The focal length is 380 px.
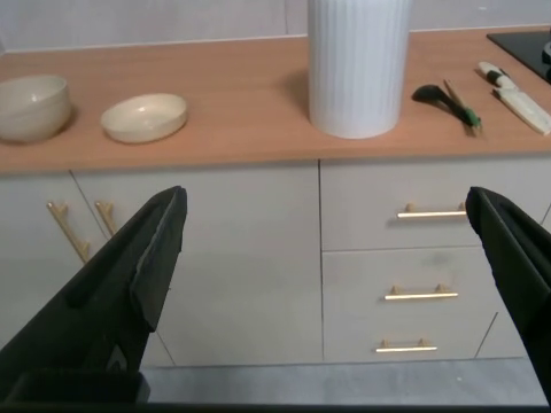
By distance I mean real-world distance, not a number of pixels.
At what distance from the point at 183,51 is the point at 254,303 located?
25.03 inches

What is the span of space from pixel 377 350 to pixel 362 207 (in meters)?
0.447

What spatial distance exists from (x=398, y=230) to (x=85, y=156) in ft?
1.652

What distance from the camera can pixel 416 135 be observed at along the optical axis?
524mm

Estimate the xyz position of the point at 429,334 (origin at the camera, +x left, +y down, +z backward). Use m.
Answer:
(-0.358, 0.297, -0.839)

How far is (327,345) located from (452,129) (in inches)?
22.99

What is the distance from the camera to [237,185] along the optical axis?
0.586 meters

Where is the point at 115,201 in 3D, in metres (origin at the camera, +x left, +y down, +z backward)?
(0.258, -0.008, -0.627)

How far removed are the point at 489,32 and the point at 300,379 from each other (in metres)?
1.016

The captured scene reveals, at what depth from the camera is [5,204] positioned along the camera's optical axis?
0.646 m

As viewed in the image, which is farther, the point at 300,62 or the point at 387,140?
the point at 300,62

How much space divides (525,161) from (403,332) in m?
0.476

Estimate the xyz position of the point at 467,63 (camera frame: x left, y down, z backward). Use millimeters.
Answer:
(-388, -288, -723)

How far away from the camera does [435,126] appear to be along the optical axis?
53.9 centimetres

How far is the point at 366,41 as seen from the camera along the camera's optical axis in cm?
44.9

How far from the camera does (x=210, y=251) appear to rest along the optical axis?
696mm

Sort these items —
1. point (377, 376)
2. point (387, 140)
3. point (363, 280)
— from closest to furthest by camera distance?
point (387, 140) → point (363, 280) → point (377, 376)

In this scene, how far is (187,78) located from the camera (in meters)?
0.784

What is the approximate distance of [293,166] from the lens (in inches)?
21.90

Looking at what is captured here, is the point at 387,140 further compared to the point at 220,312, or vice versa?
the point at 220,312

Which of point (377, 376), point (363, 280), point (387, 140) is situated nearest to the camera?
point (387, 140)

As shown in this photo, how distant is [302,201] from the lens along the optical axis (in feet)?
1.968
